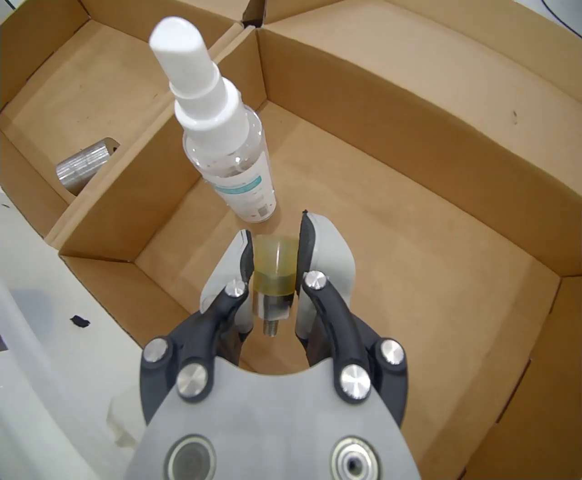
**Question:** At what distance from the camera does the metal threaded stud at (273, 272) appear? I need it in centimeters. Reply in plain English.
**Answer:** The depth of the metal threaded stud at (273, 272) is 11.4 cm.

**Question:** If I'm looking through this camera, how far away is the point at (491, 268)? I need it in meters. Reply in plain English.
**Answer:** The point at (491, 268) has a depth from the camera of 0.161 m.

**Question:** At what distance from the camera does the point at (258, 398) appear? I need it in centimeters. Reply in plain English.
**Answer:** The camera is separated from the point at (258, 398) by 5.4 cm.

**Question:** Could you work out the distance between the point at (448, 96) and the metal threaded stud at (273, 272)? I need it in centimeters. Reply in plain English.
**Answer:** The segment joining the point at (448, 96) and the metal threaded stud at (273, 272) has a length of 15.8 cm.

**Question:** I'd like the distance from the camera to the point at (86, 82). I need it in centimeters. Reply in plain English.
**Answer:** Seen from the camera, the point at (86, 82) lies at a depth of 24.6 cm.

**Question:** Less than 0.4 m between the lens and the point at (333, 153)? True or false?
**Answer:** True

